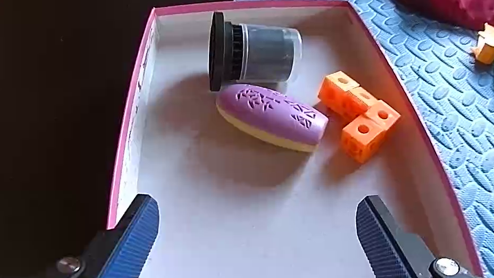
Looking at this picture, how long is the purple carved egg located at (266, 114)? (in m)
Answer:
around 0.071 meters
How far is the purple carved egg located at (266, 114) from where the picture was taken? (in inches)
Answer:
Depth: 7.8 inches.
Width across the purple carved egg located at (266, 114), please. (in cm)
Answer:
The purple carved egg located at (266, 114): about 3.1 centimeters.
